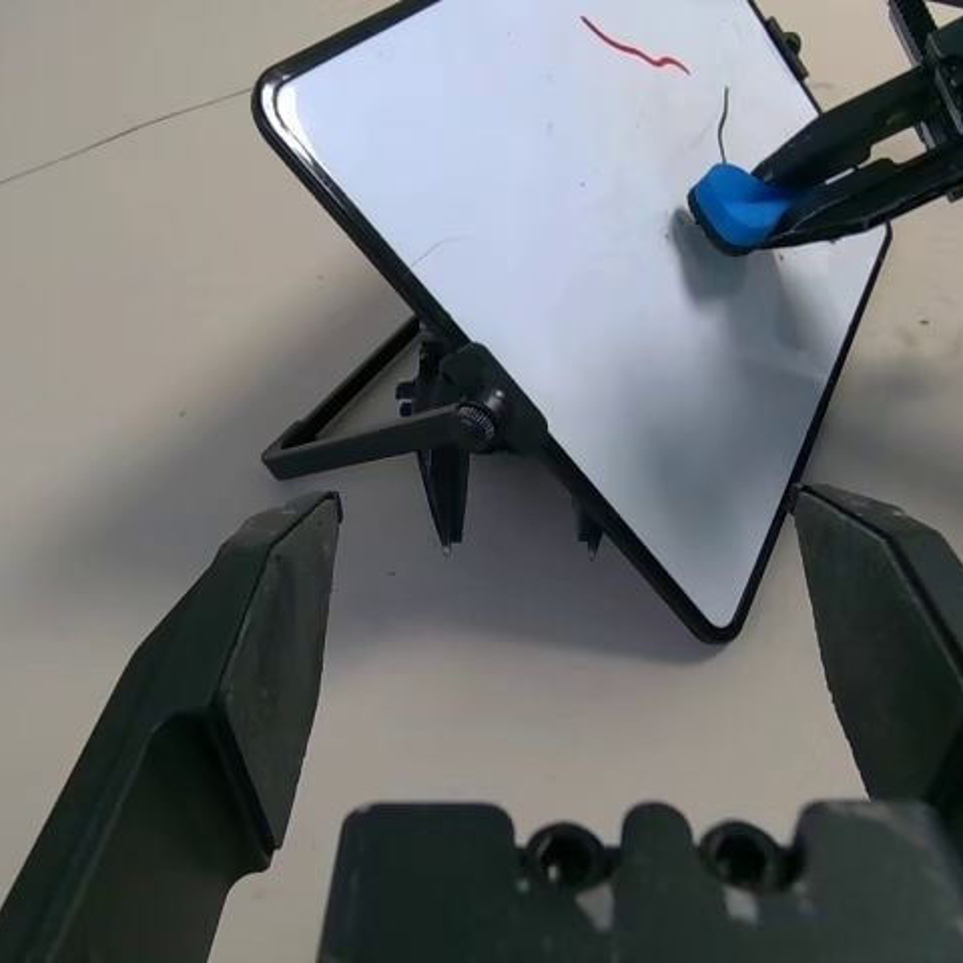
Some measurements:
If a crop mistakenly cut the blue eraser out of the photo, which half was kept, right or left?
left
Turning the image 90 degrees clockwise, in which half would the blue eraser land, top or bottom?
bottom
